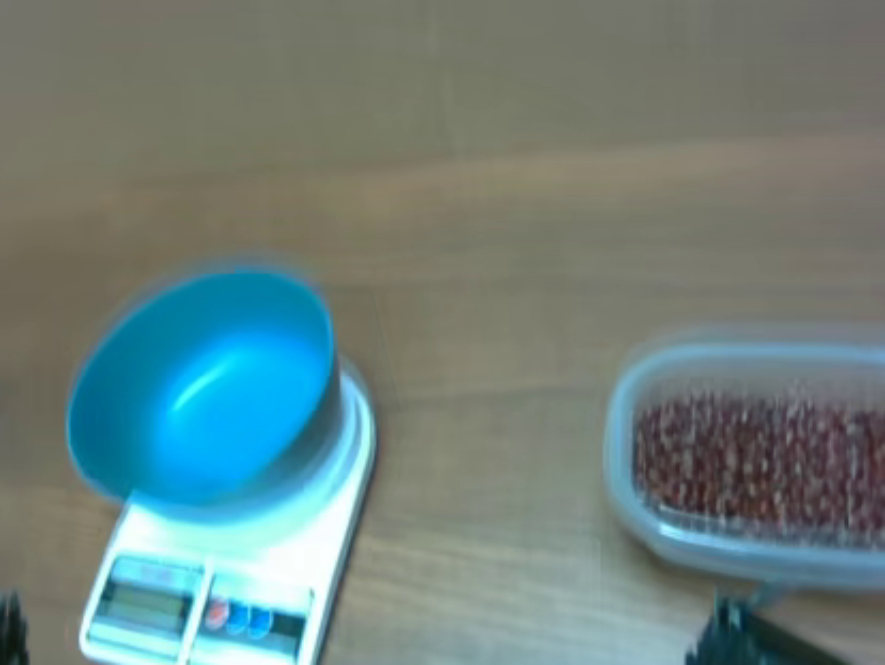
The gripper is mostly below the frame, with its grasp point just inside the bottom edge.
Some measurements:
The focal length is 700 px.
(1) Report the distance the white scale @ (208, 610) lies ahead of the fingertips along the gripper's heading.
(a) 236 mm (b) 1203 mm (c) 699 mm (d) 407 mm
Solution: a
(2) Do we move right or left to line up with the white scale @ (208, 610)?
(a) left (b) right
Solution: a
(3) Tool tip moves 600 mm along its heading. Still short of the glossy blue bowl @ (204, 405) afterwards?
(a) No (b) Yes
Solution: a
